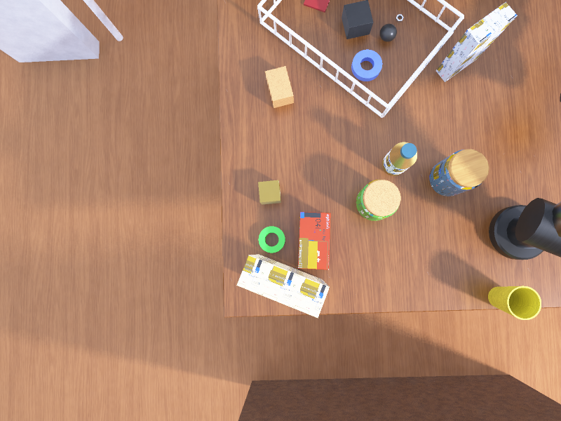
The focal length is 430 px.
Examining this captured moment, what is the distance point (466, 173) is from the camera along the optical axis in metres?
0.874

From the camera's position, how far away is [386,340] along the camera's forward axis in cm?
160.8

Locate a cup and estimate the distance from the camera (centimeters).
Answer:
(519, 301), 93.5 centimeters

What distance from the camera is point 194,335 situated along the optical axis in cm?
163.6

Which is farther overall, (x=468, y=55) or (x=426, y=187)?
(x=426, y=187)

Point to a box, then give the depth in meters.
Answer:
[284,284], 0.786 meters

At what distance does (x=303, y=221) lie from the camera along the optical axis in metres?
0.939

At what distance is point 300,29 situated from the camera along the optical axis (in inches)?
41.57

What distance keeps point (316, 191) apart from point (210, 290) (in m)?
0.802

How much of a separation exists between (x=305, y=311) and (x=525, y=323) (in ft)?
3.947

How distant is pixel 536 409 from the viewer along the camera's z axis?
123.8cm

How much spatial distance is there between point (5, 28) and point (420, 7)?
1369mm

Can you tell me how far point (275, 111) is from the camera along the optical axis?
1.039 m

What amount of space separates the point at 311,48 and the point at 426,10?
1.018ft

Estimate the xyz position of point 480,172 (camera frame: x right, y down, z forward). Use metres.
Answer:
(0.400, -0.075, 0.873)

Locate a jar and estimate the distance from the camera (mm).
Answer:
(378, 200), 909 mm

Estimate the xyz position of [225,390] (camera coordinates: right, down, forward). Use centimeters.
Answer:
(-20.4, 66.7, 161.3)

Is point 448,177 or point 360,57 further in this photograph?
point 360,57

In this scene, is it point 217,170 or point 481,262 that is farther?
point 217,170

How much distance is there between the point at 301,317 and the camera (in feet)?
5.339
